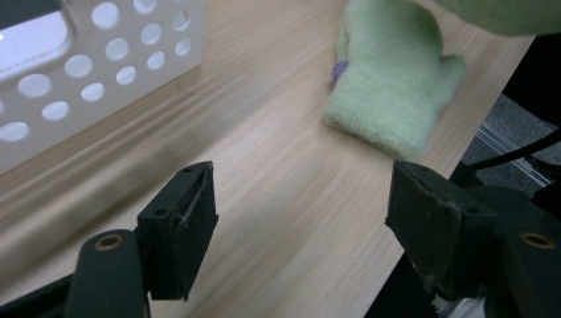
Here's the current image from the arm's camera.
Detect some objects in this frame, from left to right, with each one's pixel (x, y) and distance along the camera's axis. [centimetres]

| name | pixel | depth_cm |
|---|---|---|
| white plastic basket | [64, 72] | 10.0 |
| green felt mitten | [394, 80] | 16.5 |

